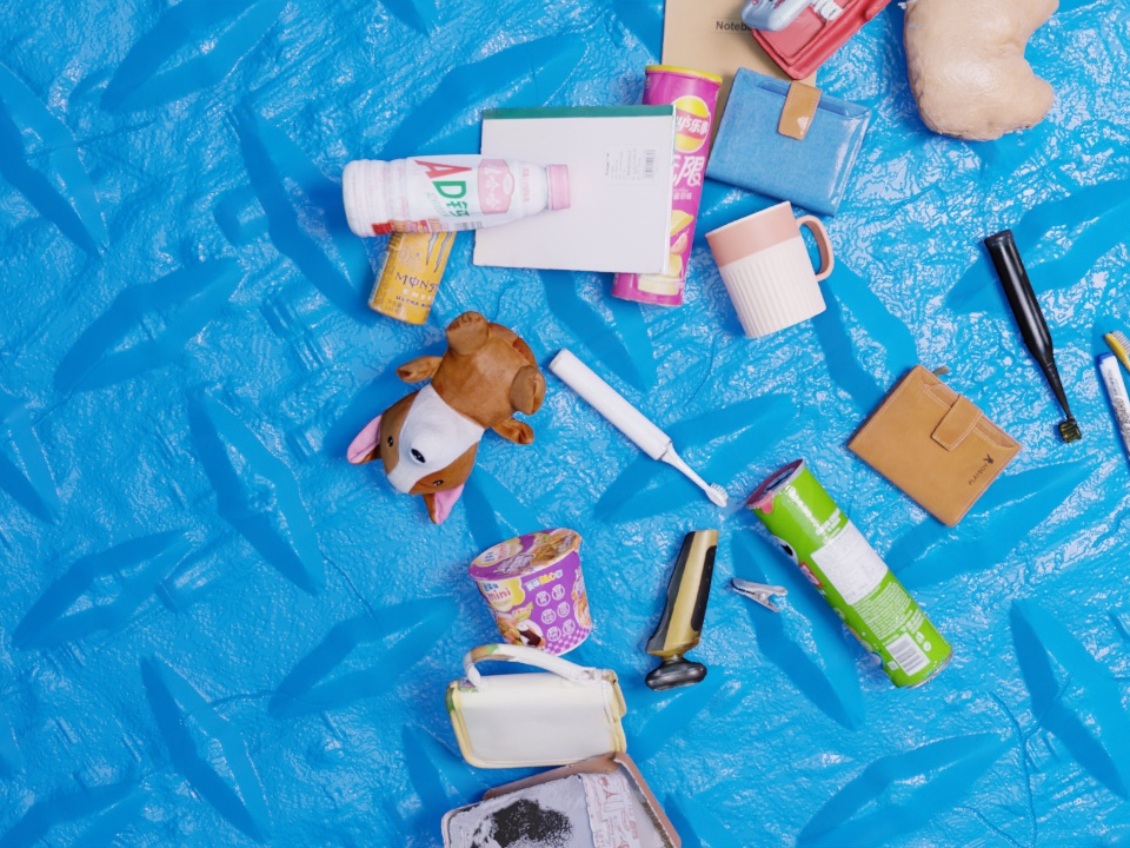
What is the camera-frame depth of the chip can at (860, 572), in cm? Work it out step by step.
Edges: (769, 476), (930, 678)
True size across the line of sight ≈ 24.8 cm
Apparent size = sqrt((930 - 769)^2 + (678 - 476)^2) = 258 px
Focal length ≈ 1080 px
Depth = focal length * true size / apparent size = 1080 * 24.8 / 258 = 103.8 cm
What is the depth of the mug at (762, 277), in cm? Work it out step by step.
Edges: (756, 212), (799, 323)
True size across the line of sight ≈ 11.1 cm
Apparent size = sqrt((799 - 756)^2 + (323 - 212)^2) = 119 px
Depth = focal length * true size / apparent size = 1080 * 11.1 / 119 = 100.7 cm
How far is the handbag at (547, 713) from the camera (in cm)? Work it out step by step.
Edges: (445, 703), (625, 704)
True size across the line of sight ≈ 17.3 cm
Apparent size = sqrt((625 - 445)^2 + (704 - 703)^2) = 180 px
Depth = focal length * true size / apparent size = 1080 * 17.3 / 180 = 103.8 cm
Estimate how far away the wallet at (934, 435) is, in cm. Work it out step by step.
Edges: (882, 401), (987, 488)
True size across the line of sight ≈ 13.1 cm
Apparent size = sqrt((987 - 882)^2 + (488 - 401)^2) = 136 px
Depth = focal length * true size / apparent size = 1080 * 13.1 / 136 = 104.0 cm
